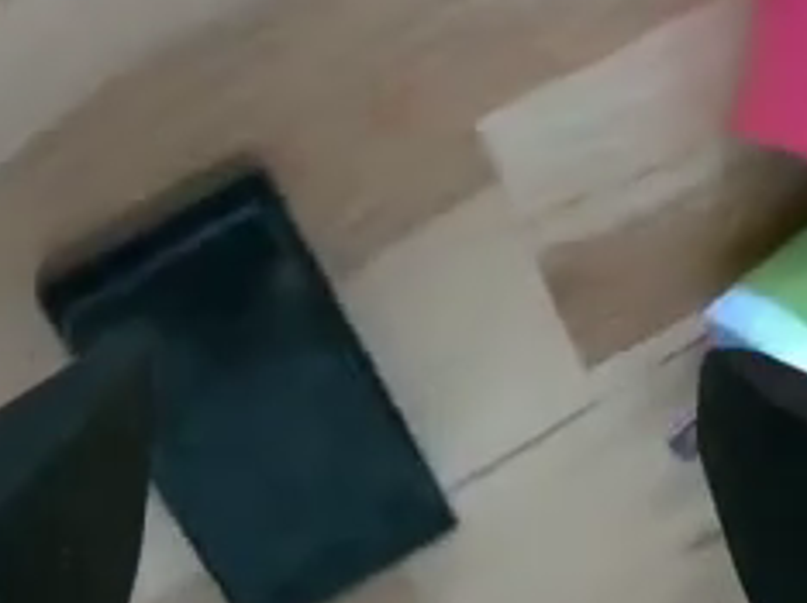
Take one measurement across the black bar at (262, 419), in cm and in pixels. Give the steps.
Actual size ~ 6.3 cm
Endpoints: (145, 224), (360, 581)
Size in pixels = sqrt((360 - 145)**2 + (581 - 224)**2) = 417 px
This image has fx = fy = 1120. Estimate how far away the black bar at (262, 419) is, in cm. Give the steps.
Distance from the camera = focal length * actual size / size in pixels = 1120 * 6.3 / 417 = 16.9 cm
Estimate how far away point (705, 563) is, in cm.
19.7
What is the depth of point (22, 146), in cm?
16.5
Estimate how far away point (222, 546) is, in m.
0.165
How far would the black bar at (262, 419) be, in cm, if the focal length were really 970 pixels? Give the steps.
Distance from the camera = focal length * actual size / size in pixels = 970 * 6.3 / 417 = 14.7 cm
